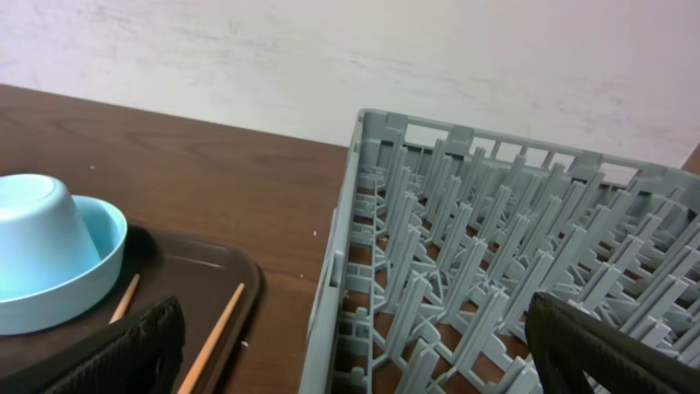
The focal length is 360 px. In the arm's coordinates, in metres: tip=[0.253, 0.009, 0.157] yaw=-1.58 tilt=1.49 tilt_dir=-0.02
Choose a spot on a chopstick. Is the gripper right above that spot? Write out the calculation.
Chopstick: at (202, 357)
Going straight down, the gripper lands: below the picture
Offset right in the picture ≈ -0.081 m
Offset up in the picture ≈ 0.093 m
Picture right, in the arm's axes = (cos(yaw), sin(yaw)) = (cos(-1.58), sin(-1.58)) = (-0.009, -1.000)
Picture up, in the arm's axes = (-sin(yaw), cos(yaw)) = (1.000, -0.009)
Move = offset right × picture right + offset up × picture up = -0.081 × (-0.009, -1.000) + 0.093 × (1.000, -0.009) = (0.094, 0.080) m
Goal = tip + move = (0.253, 0.009) + (0.094, 0.080) = (0.347, 0.089) m
Length of the move = √(0.094² + 0.080²) = 0.123 m
Lined up (within 0.02 m)? 0.123 ≥ 0.02, so no
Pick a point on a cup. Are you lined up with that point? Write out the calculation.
Cup: at (47, 246)
Going straight down, the gripper lands: below the picture
Offset right in the picture ≈ -0.190 m
Offset up in the picture ≈ 0.120 m
Picture right, in the arm's axes = (cos(yaw), sin(yaw)) = (cos(-1.58), sin(-1.58)) = (-0.009, -1.000)
Picture up, in the arm's axes = (-sin(yaw), cos(yaw)) = (1.000, -0.009)
Move = offset right × picture right + offset up × picture up = -0.190 × (-0.009, -1.000) + 0.120 × (1.000, -0.009) = (0.122, 0.189) m
Goal = tip + move = (0.253, 0.009) + (0.122, 0.189) = (0.375, 0.198) m
Length of the move = √(0.122² + 0.189²) = 0.225 m
Lined up (within 0.02 m)? 0.225 ≥ 0.02, so no
